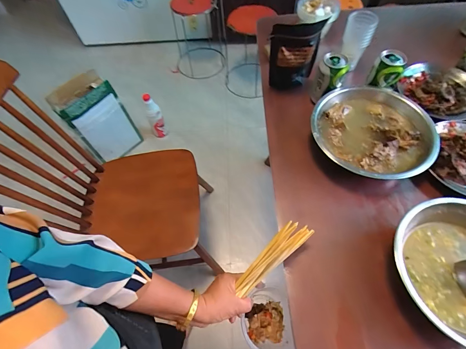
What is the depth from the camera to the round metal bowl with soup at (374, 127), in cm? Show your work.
Edges: (311, 134), (438, 134)
Actual size across the view ≈ 27.6 cm
Apparent size = 438 - 311 = 127 px
Focal length ≈ 260 px
Depth = focal length × actual size / apparent size = 260 × 27.6 / 127 = 56.5 cm
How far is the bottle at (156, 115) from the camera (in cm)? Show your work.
Edges: (146, 93), (162, 137)
Actual size across the view ≈ 26.8 cm
Apparent size = √((162 - 146)² + (137 - 93)²) = 47 px
Depth = focal length × actual size / apparent size = 260 × 26.8 / 47 = 148.3 cm
